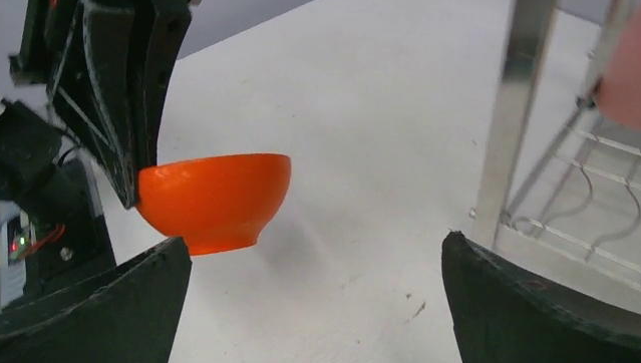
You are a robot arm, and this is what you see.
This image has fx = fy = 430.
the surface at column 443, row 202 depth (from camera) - 0.447 metres
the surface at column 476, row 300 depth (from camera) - 0.115 metres
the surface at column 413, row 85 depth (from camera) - 0.595 metres
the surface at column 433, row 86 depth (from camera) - 0.585 metres
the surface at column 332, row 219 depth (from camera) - 0.458 metres
